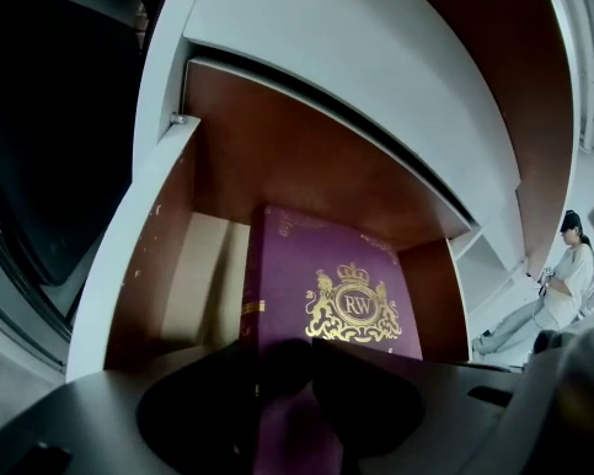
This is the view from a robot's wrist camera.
The maroon book at [337, 300] and the pale beige strip at [202, 288]: distance? In mm, please. Roughly is fine. Use a full sentence.
The real-world distance between the maroon book at [337, 300] and the pale beige strip at [202, 288] is approximately 105 millimeters.

Along the viewing direction, how far away is the open drawer at [135, 251]? In mm, please. Roughly is fine. Tell me briefly.
The depth of the open drawer at [135, 251] is 49 millimeters.

In this picture, how far from the camera is the spot at pixel [290, 149]? In mm, please. Roughly is fine. Use a full sentence.
The camera is separated from the spot at pixel [290, 149] by 104 millimeters.

Compute the norm of the vector from the open drawer at [135, 251] to the spot at pixel [197, 101]. In mm, please. Roughly is fine. Use a full sentence.
The distance of the open drawer at [135, 251] from the spot at pixel [197, 101] is about 78 millimeters.

